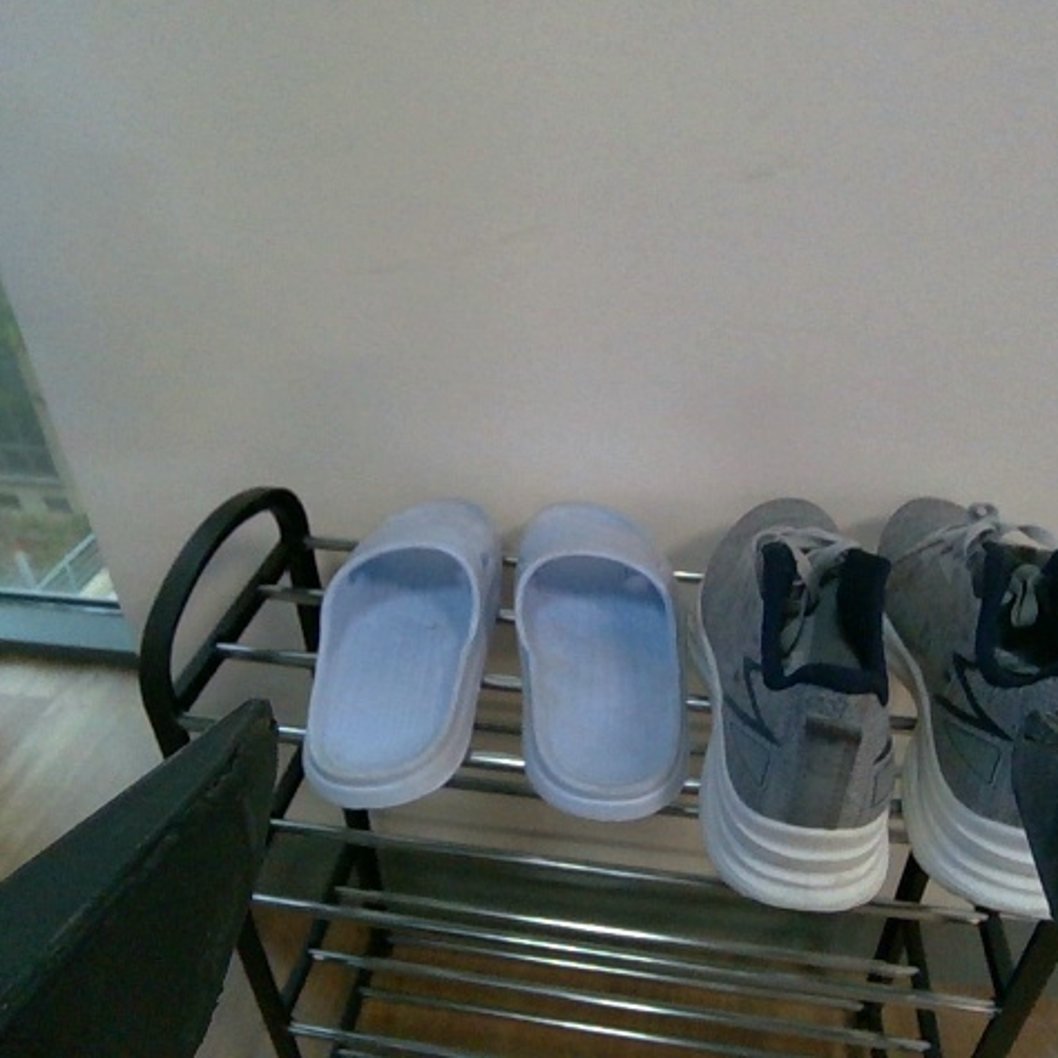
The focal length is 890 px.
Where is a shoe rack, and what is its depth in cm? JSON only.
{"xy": [367, 963], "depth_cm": 79.8}
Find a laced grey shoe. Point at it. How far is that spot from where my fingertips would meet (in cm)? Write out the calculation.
Where the fingertips would meet: at (644, 732), depth: about 10.0 cm
Laced grey shoe: at (800, 768), depth: about 36.0 cm
Ahead = object depth - fingertip depth = 36.0 - 10.0 = 26.0 cm
Right of the fingertips: about 8.4 cm
Down from the fingertips: about 7.3 cm
Total distance = sqrt(ahead^2 + right^2 + down^2) = sqrt(26.0^2 + 8.4^2 + 7.3^2) = 28.3 cm
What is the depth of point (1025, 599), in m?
0.375
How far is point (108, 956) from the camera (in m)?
0.069
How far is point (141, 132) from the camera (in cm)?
50.7
